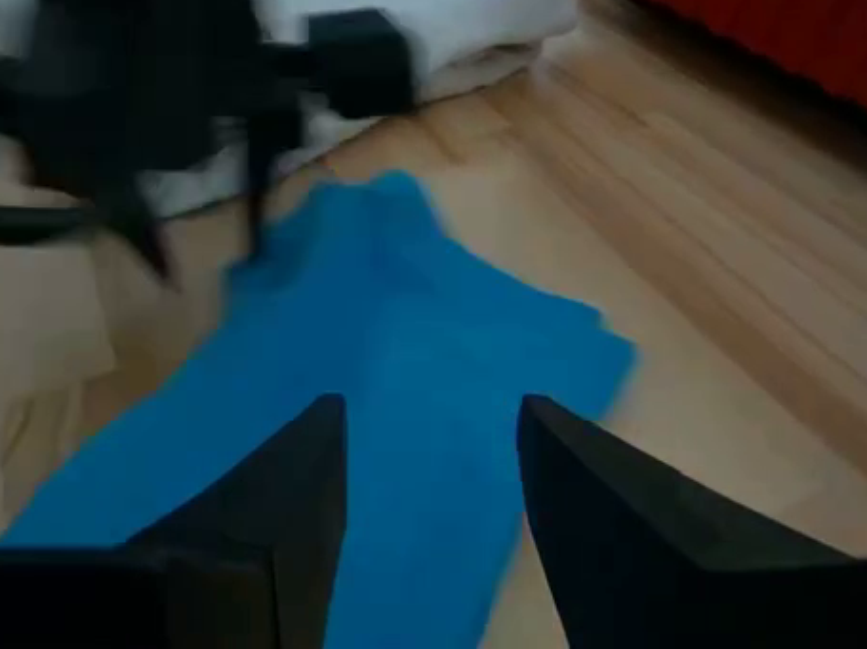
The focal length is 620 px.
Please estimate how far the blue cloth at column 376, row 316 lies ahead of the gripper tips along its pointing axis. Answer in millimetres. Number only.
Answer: 160
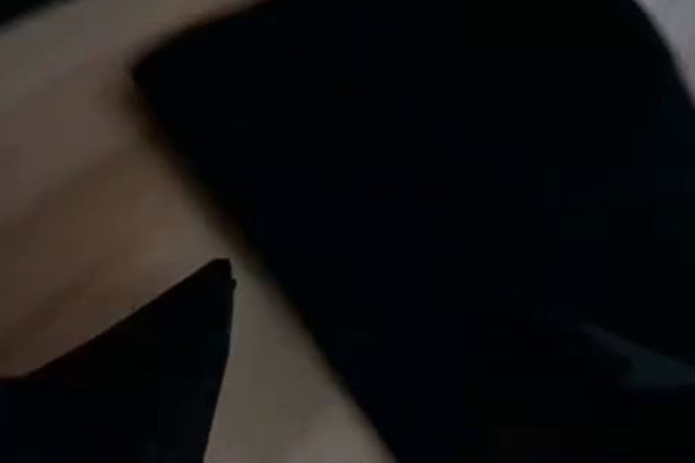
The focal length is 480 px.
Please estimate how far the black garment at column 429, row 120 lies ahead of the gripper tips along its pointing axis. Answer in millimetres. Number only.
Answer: 76
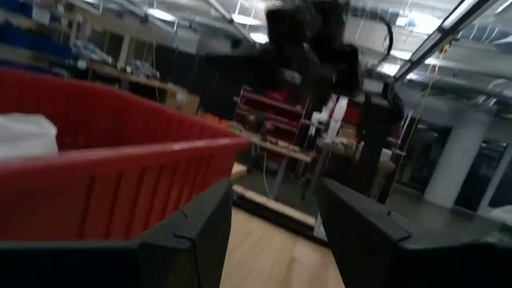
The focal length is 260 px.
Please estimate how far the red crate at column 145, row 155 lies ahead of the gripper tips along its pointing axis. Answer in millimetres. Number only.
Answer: 146
